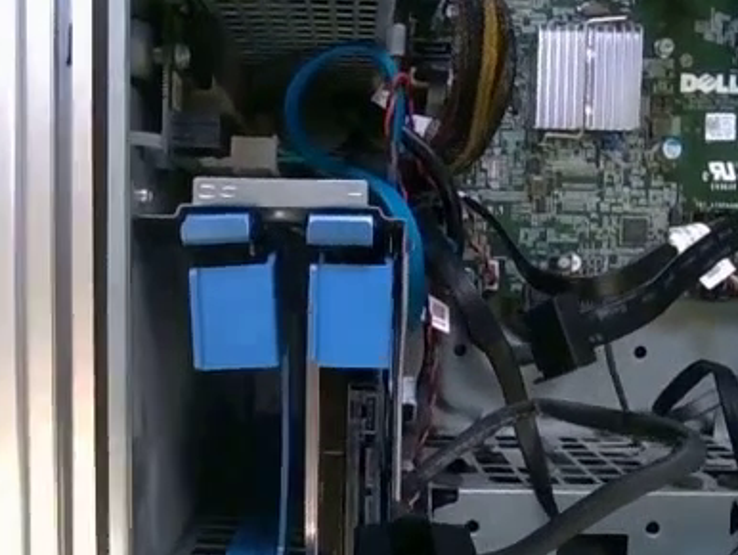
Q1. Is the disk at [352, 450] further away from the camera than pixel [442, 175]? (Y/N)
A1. N.

